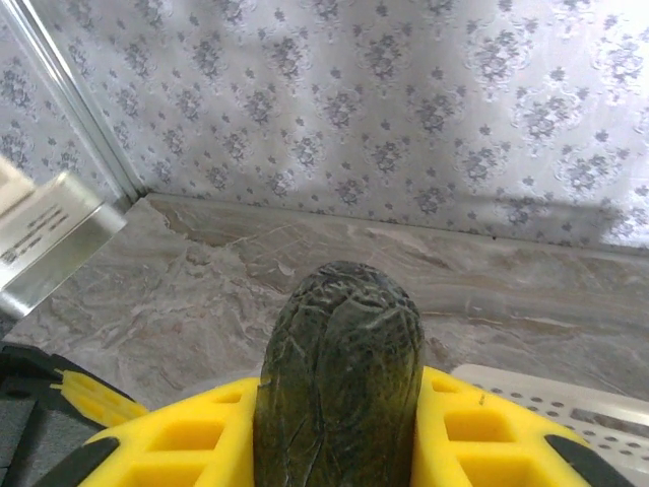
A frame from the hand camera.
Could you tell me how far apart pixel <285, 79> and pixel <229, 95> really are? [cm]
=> 9.4
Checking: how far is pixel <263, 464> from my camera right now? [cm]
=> 7.0
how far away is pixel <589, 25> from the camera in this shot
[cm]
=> 35.4
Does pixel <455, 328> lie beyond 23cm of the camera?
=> yes
